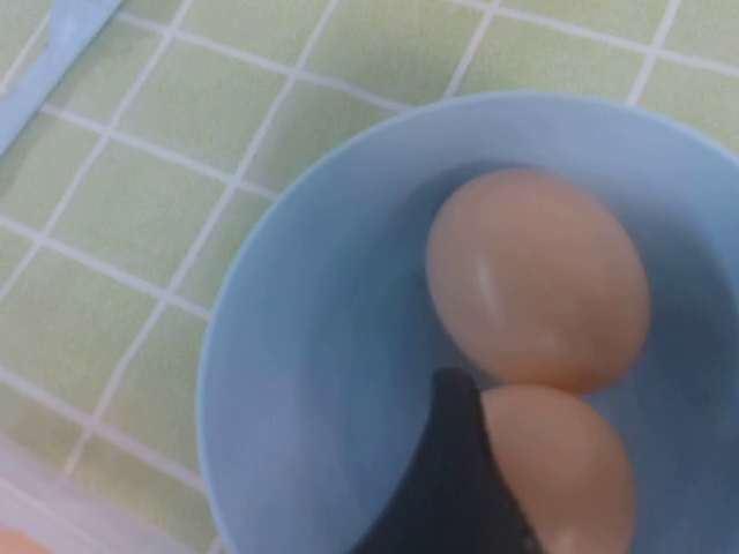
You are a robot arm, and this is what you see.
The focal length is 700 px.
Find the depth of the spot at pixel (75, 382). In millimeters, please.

210 millimeters.

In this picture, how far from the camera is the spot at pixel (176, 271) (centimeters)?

21.5 centimeters.

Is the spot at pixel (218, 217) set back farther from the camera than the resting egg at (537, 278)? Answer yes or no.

Yes.

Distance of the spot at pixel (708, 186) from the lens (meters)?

0.151 meters.

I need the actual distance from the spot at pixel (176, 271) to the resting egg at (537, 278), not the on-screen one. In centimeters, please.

11.4 centimeters.

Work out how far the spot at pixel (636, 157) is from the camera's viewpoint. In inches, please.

6.3 inches.

